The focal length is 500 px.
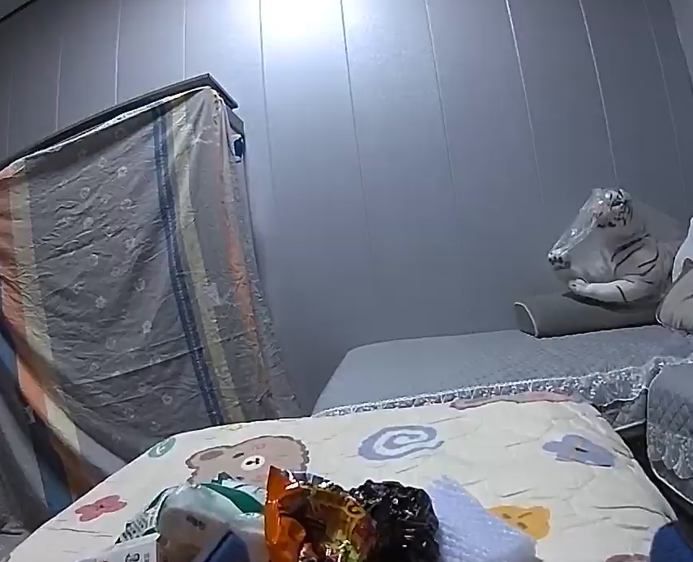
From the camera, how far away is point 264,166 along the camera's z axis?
2.259 metres

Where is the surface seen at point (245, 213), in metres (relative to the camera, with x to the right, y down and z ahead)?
(-0.410, -0.281, 1.977)

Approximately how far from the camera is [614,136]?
6.945ft

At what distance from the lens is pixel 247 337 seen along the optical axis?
5.702ft

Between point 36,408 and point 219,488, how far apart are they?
6.316ft

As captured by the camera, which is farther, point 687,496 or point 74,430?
point 74,430

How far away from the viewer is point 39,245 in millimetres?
1794

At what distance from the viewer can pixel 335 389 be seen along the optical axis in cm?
153.2

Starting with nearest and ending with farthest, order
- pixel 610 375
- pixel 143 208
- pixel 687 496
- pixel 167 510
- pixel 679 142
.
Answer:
pixel 167 510
pixel 687 496
pixel 610 375
pixel 143 208
pixel 679 142

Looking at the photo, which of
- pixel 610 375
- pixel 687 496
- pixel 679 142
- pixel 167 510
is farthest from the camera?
pixel 679 142

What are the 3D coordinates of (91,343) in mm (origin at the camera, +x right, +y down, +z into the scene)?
(-1010, 187, 1774)

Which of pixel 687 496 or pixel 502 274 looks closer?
pixel 687 496

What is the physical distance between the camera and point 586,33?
6.955 ft

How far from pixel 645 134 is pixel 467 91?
912mm

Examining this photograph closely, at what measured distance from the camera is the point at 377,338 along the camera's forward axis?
7.321 feet

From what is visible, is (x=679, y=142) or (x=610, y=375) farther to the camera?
(x=679, y=142)

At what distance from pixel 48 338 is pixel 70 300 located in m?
0.195

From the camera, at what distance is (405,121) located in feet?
7.219

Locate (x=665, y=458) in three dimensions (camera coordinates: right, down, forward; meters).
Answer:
(0.794, 0.421, 1.000)

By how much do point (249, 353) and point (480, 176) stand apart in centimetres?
126.1

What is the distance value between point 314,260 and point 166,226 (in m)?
0.731

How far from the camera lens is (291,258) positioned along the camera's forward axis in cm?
225.4

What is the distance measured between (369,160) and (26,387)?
1.787 m
